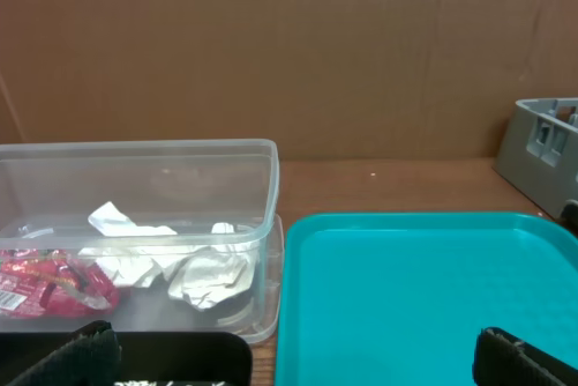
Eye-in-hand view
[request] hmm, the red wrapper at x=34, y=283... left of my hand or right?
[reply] Should be left.
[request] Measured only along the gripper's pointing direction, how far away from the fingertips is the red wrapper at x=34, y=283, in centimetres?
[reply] About 15.1 centimetres.
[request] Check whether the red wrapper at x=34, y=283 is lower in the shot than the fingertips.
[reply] No.
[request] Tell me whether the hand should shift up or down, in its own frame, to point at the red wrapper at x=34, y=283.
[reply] The gripper should go down.
